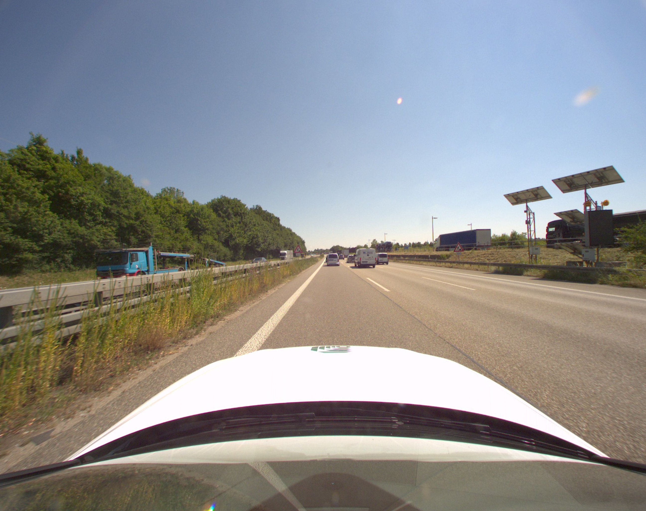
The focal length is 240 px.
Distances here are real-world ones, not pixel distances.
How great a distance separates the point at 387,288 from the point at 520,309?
5146mm

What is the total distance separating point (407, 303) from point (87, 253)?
35367mm

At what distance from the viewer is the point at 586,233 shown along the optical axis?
14.3m

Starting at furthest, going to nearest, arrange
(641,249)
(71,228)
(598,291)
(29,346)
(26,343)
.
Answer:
(71,228) → (641,249) → (598,291) → (26,343) → (29,346)

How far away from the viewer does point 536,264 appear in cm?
1589

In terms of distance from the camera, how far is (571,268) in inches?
539

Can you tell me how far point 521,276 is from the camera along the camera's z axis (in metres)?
16.2

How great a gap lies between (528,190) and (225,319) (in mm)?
23457

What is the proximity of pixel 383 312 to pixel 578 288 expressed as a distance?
10107mm

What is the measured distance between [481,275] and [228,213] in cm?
6529

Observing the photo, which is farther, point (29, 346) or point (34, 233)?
point (34, 233)

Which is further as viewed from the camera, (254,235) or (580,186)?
(254,235)

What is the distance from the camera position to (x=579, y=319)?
18.2 feet

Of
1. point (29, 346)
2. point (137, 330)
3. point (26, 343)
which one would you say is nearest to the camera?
point (29, 346)

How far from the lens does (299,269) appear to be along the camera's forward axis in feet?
75.8

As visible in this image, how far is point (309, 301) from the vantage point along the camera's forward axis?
827 centimetres

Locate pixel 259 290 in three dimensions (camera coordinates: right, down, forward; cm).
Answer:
(-292, 152, 1030)

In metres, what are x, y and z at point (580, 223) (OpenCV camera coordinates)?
(16.61, -1.97, 15.89)

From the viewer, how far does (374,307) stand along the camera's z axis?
7014mm

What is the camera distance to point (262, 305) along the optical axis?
7.66 metres

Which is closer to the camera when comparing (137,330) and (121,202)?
(137,330)

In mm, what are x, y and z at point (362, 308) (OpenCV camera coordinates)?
(1004, 1545, 6962)

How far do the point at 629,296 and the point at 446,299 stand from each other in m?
6.23
